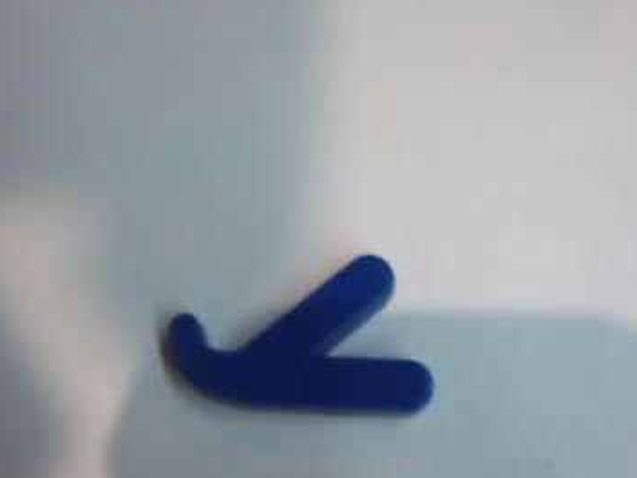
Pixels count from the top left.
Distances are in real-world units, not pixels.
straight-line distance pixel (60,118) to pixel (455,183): 0.061 m
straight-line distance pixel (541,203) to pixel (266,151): 0.042 m
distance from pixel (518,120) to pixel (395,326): 0.037 m
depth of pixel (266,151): 0.126 m
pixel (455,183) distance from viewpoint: 0.123 m
